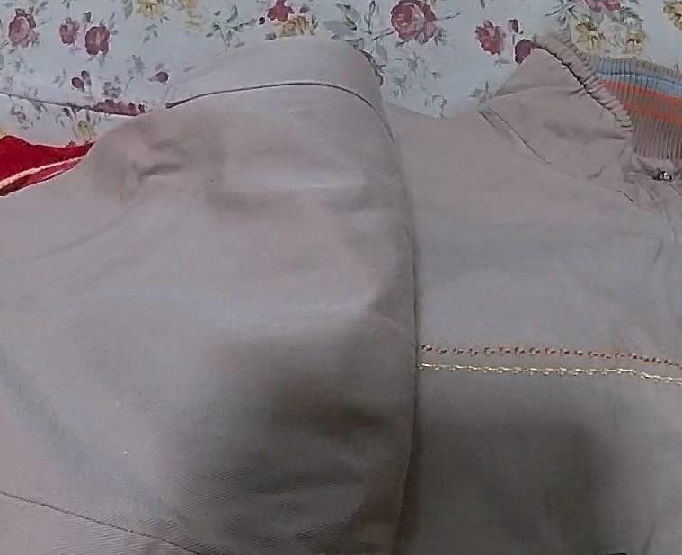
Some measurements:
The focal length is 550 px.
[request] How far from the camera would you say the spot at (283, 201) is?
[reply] 5.6 inches
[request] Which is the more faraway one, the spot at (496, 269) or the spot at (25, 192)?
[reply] The spot at (25, 192)
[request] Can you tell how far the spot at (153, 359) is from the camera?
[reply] 4.4 inches
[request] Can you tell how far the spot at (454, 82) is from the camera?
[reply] 11.7 inches
